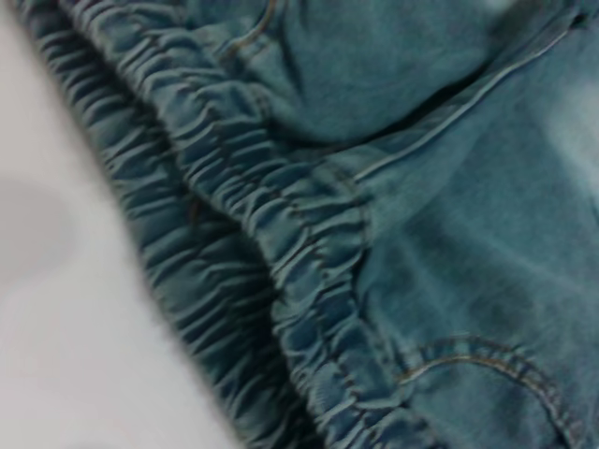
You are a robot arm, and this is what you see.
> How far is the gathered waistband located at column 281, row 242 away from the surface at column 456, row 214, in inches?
4.8in
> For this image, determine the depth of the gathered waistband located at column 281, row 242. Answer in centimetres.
18.2cm
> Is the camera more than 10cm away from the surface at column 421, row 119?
Yes
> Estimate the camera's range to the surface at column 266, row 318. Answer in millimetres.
197mm
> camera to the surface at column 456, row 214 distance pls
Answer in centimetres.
27.3cm
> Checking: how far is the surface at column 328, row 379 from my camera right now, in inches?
7.3in
